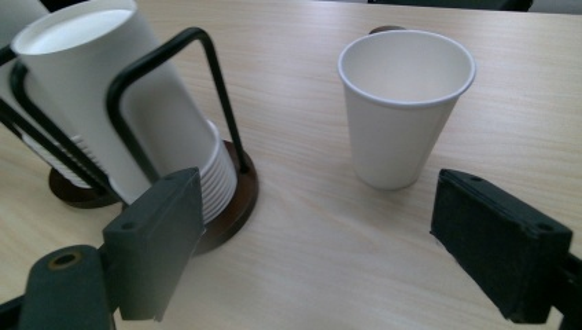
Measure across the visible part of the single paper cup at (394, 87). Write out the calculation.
Real span ≈ 9.7 cm
Opposite edges: (353, 161), (427, 31)
Span in the image = √((427 - 353)² + (161 - 31)²) = 150 px
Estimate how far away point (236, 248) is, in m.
0.209
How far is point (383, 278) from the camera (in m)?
0.184
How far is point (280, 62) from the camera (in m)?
0.357
